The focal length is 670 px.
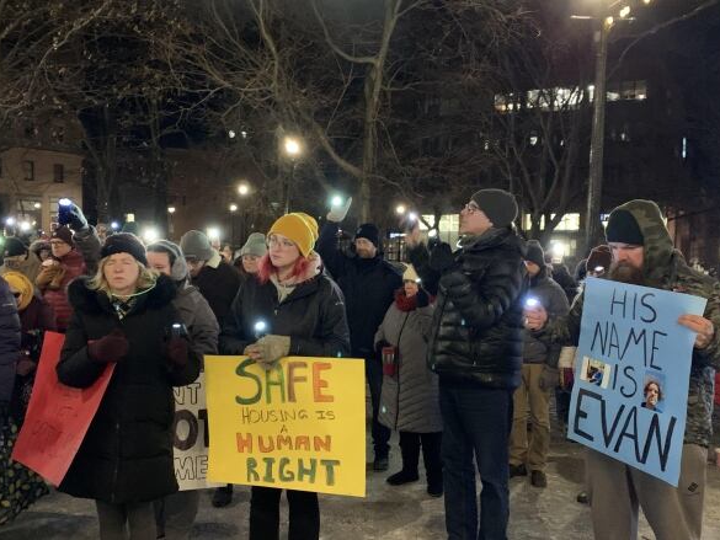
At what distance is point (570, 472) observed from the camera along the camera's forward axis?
632cm

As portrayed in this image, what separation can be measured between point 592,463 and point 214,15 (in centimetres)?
1445

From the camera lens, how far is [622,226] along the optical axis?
351cm

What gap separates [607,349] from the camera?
12.0 ft

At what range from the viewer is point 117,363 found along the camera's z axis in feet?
11.2

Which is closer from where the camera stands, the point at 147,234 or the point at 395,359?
the point at 395,359

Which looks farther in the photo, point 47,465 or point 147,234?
point 147,234

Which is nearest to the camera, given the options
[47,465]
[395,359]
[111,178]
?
[47,465]

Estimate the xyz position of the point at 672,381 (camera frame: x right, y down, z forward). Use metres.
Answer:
(1.50, 0.54, 3.29)

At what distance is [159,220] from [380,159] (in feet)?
59.2

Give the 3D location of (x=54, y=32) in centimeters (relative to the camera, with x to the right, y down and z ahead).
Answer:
(-839, -653, 1809)

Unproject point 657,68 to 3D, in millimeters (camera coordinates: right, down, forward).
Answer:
(20935, -14216, 48205)

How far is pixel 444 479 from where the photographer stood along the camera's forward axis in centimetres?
438

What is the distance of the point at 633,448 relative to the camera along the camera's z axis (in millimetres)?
3420

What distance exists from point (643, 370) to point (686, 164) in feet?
148

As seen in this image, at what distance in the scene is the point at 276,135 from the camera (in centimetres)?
1876

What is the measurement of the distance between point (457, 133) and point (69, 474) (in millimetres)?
24939

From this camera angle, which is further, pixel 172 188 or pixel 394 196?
pixel 172 188

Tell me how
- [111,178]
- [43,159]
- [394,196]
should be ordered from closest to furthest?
1. [394,196]
2. [111,178]
3. [43,159]

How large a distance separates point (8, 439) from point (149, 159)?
3156cm

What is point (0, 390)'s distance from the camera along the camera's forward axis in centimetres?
390

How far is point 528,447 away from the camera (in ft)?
20.6

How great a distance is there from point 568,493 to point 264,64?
12.6 m
